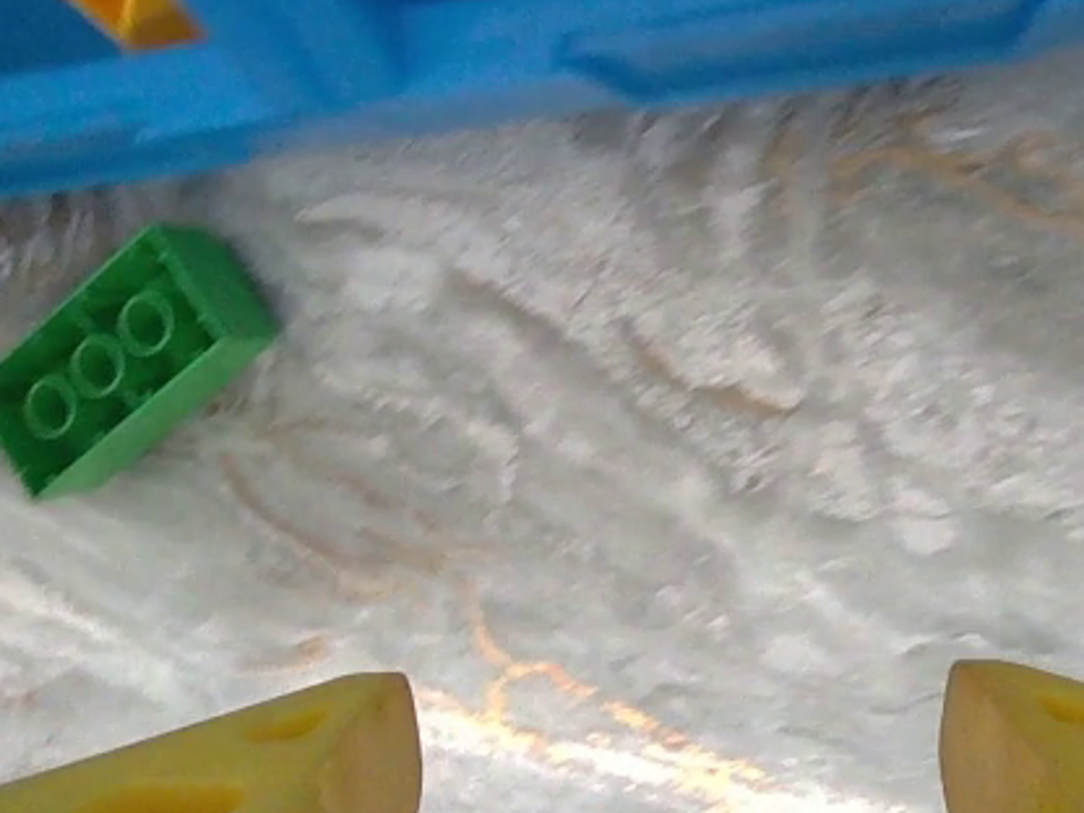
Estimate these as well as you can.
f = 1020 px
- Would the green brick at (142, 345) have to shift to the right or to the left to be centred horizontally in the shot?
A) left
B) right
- B)
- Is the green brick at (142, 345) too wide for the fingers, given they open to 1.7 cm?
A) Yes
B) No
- A)
